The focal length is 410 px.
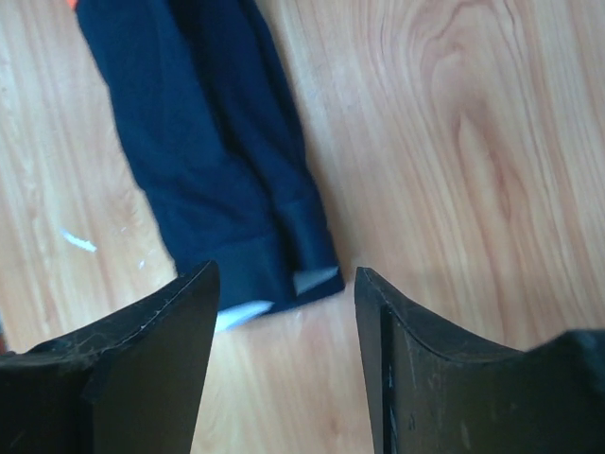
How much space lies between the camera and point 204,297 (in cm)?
12.7

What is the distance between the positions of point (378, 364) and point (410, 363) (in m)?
0.029

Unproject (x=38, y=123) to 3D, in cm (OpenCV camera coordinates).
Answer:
(-17.7, -6.9, 26.9)

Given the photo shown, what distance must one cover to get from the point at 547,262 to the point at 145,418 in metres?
0.159

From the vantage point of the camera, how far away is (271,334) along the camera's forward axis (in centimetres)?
22.2

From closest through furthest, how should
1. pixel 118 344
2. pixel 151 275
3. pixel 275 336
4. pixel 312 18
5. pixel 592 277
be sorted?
pixel 118 344
pixel 592 277
pixel 312 18
pixel 275 336
pixel 151 275

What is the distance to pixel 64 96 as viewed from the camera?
256 millimetres

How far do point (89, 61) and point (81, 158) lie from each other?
60 millimetres

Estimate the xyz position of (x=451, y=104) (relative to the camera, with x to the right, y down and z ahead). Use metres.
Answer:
(0.063, -0.052, 0.171)

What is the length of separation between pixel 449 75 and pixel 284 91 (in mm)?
75

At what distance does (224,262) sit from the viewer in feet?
0.607

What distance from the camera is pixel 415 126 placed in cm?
17.7

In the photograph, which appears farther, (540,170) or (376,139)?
(376,139)

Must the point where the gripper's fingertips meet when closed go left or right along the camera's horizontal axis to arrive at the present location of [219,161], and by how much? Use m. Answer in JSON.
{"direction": "left", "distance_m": 0.031}

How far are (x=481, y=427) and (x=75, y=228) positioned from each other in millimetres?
280

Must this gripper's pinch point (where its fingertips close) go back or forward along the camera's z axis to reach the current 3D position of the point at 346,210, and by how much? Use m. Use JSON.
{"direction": "forward", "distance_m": 0.046}

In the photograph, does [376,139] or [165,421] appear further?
[376,139]

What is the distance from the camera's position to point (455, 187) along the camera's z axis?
0.175 metres

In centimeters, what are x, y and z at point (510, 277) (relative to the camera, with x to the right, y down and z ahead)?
(8.9, 2.1, 17.2)

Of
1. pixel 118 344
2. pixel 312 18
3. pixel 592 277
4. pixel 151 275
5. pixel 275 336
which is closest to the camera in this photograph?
pixel 118 344

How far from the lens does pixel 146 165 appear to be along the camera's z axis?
0.199 meters

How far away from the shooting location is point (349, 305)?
0.663 feet

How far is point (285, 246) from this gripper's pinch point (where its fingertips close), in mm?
31

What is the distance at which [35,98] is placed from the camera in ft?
0.874

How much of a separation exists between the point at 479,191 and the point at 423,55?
0.206 feet

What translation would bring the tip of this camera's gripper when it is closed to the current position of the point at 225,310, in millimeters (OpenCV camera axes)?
(-29, 21, 38)
